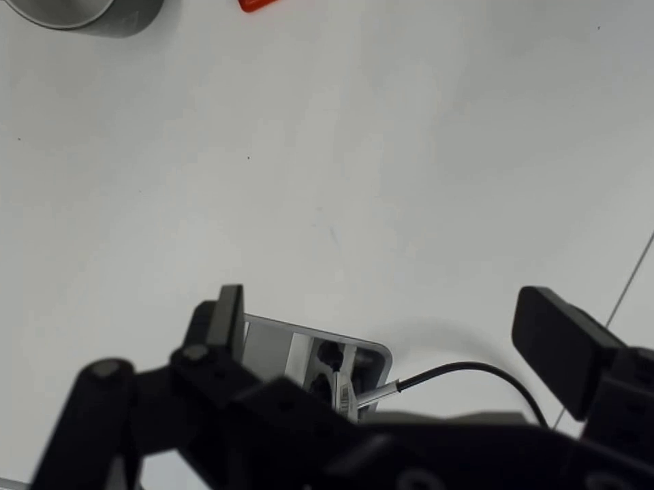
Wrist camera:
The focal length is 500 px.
* **point (131,284) z distance from camera (metres):** 0.446
* **depth reading for point (566,385) (metres):** 0.140
* **viewer distance to point (586,223) (metres):** 0.445
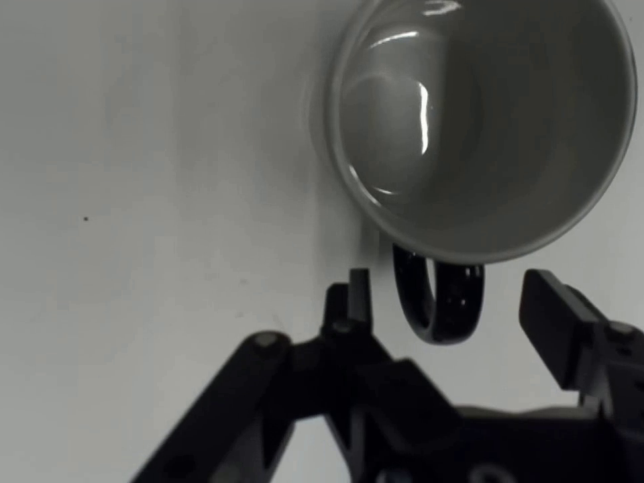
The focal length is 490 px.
* **point (285,58) z distance from camera (metres):** 0.218
* **depth reading for point (31,292) (metres):** 0.235
* **viewer distance to the mug seen at (492,134) (metres):** 0.204
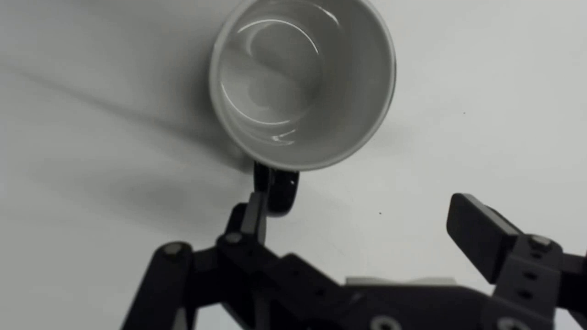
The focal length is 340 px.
* **point (287,99) z distance from camera (metres):** 0.242
* **depth reading for point (90,33) (metres):** 0.207
* **viewer distance to point (329,221) (metres):** 0.286
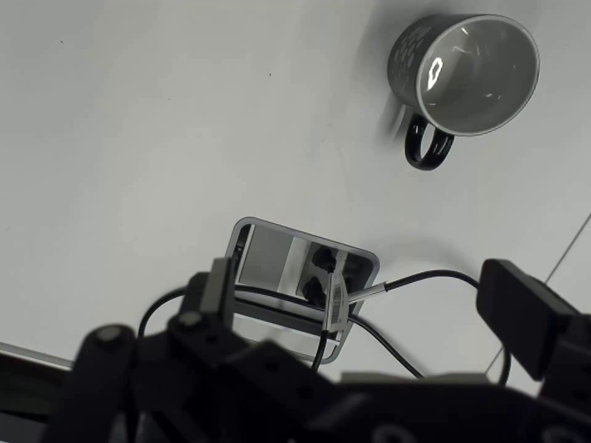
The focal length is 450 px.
* **point (241,54) z distance from camera (metres):** 0.409
* **depth reading for the mug seen at (477,77) (metres):** 0.405
* **viewer distance to point (243,203) (metres):** 0.467
